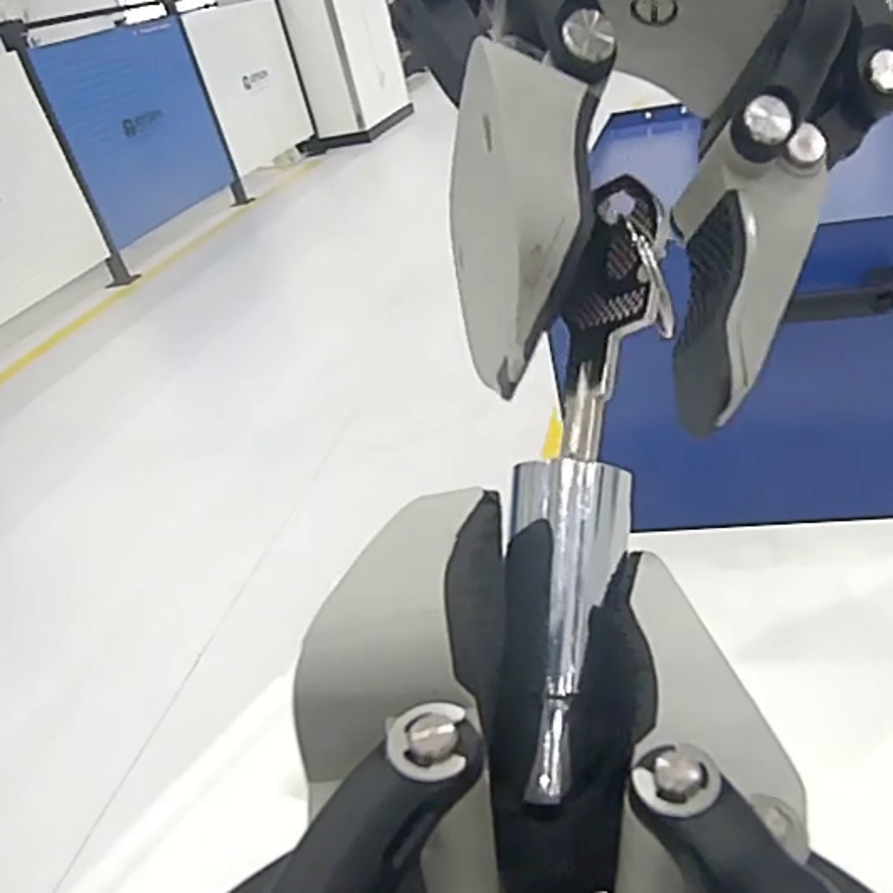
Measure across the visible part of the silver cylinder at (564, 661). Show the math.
Physical size ≈ 4.9 cm
Opposite edges: (559, 802), (572, 457)
Apparent size = √((572 - 559)² + (802 - 457)²) = 345 px
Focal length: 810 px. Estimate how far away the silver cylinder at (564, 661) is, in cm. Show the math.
Depth = focal length × physical size / apparent size = 810 × 4.9 / 345 = 11.5 cm
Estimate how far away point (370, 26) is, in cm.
570.8
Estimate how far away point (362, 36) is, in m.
5.596
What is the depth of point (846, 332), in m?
0.631
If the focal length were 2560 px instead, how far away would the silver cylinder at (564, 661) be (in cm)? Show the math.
Depth = focal length × physical size / apparent size = 2560 × 4.9 / 345 = 36.4 cm
